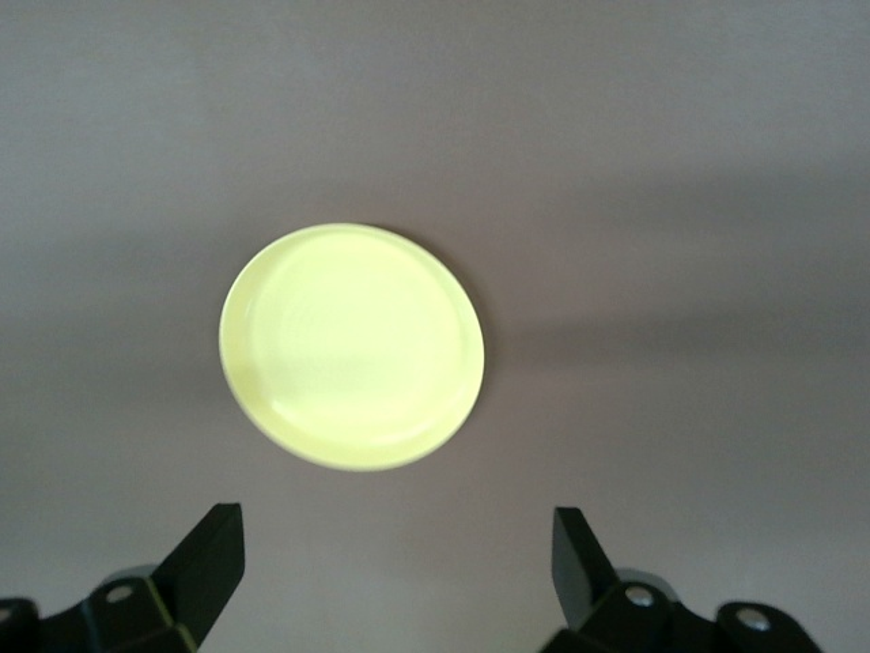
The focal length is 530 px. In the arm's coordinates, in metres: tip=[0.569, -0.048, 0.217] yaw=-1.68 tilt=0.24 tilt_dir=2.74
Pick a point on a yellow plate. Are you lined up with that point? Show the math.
Yellow plate: pixel (351, 339)
Where the gripper would land: (441, 311)
Error right in the picture ≈ -0.064 m
Error up in the picture ≈ -0.022 m
Picture right, in the arm's axes = (cos(yaw), sin(yaw)) = (cos(-1.68), sin(-1.68)) = (-0.109, -0.994)
Picture up, in the arm's axes = (-sin(yaw), cos(yaw)) = (0.994, -0.109)
Move = error right * picture right + error up * picture up = -0.064 * (-0.109, -0.994) + (-0.022) * (0.994, -0.109) = (-0.015, 0.066) m
Target = tip + move = (0.569, -0.048) + (-0.015, 0.066) = (0.554, 0.018) m
Length of the move = sqrt((-0.015)^2 + 0.066^2) = 0.068 m
Lined up (within 0.02 m)? 0.068 >= 0.02, so no
